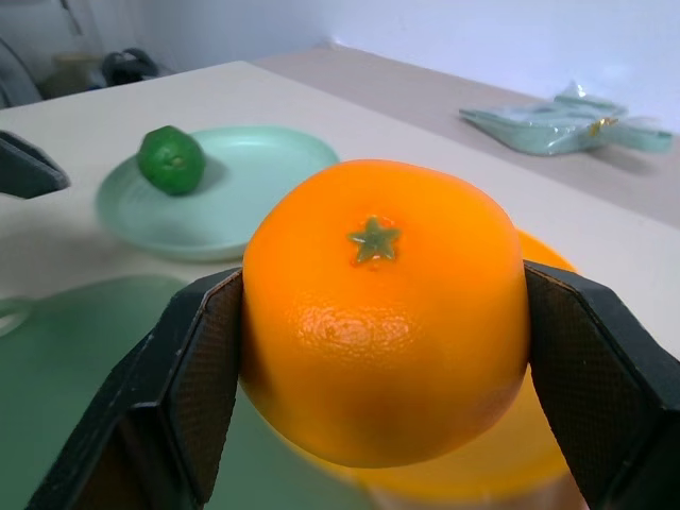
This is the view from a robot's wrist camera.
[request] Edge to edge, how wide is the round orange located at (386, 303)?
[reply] 58 millimetres
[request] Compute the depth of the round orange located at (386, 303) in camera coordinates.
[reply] 75 millimetres
